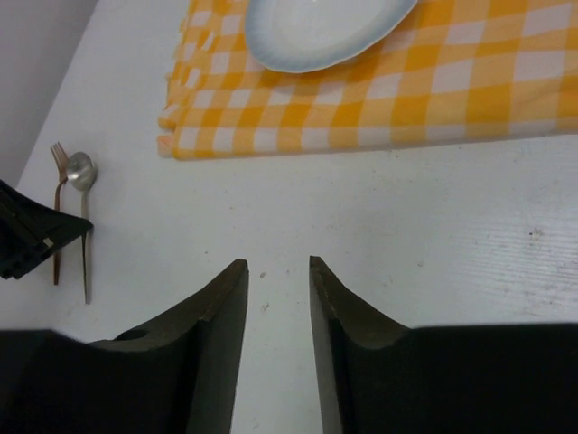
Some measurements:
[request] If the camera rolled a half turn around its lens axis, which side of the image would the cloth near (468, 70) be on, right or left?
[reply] left
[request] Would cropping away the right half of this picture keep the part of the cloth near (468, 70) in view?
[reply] no
